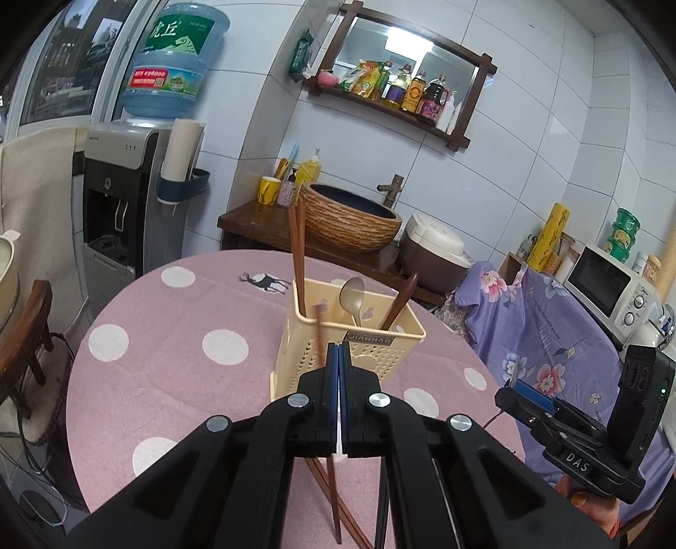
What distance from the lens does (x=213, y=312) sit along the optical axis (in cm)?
38.9

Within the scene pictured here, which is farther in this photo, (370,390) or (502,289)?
(502,289)

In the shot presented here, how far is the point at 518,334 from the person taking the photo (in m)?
0.865

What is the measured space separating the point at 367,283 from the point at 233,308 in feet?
1.233

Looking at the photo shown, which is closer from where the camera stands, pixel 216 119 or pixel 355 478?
pixel 355 478

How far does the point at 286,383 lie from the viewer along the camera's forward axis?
0.878 feet

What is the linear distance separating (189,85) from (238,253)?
534 millimetres

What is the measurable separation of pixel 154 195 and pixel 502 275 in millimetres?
1560

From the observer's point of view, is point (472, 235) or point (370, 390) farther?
point (472, 235)

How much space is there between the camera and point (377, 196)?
1.126 m

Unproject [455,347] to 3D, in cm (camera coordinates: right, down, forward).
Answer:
(28.0, 15.3, 56.3)

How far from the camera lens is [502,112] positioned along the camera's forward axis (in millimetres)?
857

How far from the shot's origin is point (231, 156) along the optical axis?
710mm

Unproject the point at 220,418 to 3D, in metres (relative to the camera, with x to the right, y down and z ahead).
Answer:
(-0.037, 0.042, 0.066)

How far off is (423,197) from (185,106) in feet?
3.385

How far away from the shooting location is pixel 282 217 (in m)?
0.912

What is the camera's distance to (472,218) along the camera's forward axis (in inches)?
44.59
